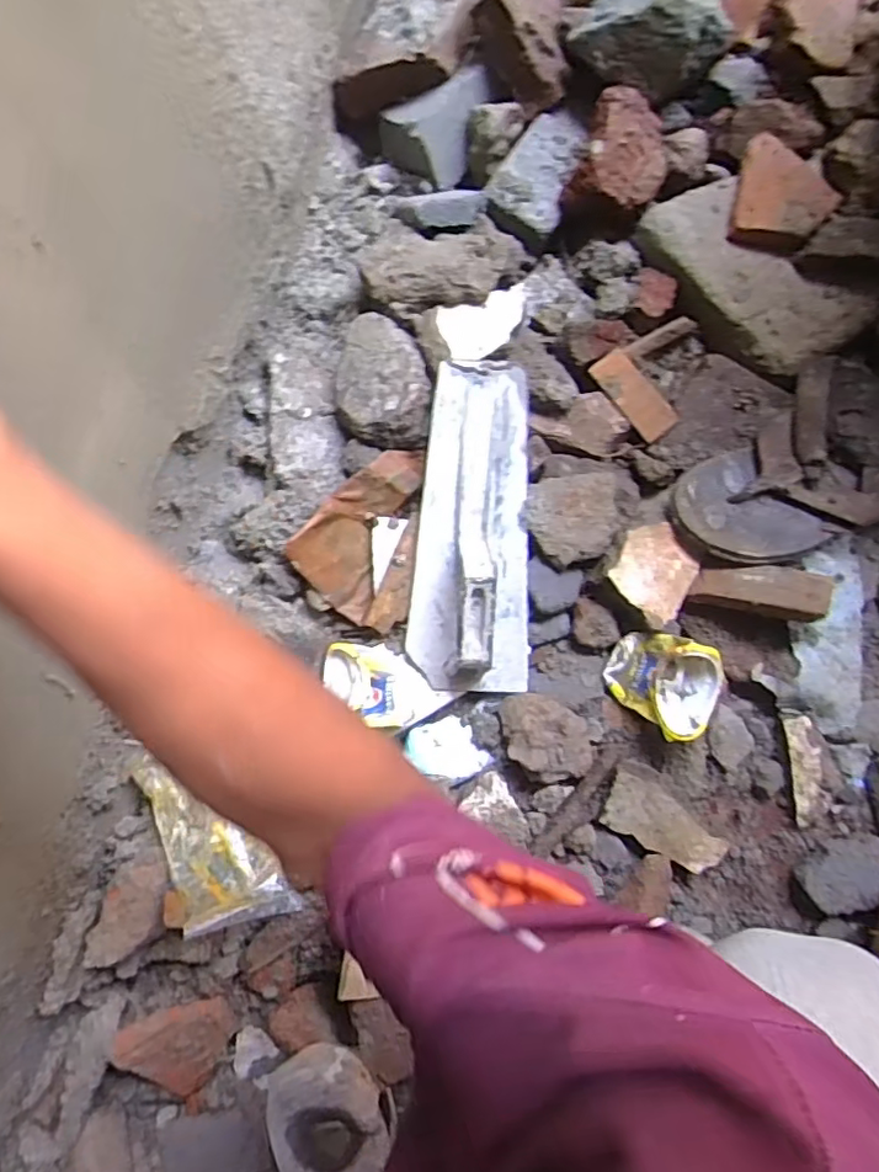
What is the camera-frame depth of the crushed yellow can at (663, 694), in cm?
59.6
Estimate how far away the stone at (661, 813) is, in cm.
60.0
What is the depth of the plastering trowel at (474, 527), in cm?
60.9
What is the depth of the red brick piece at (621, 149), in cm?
65.1
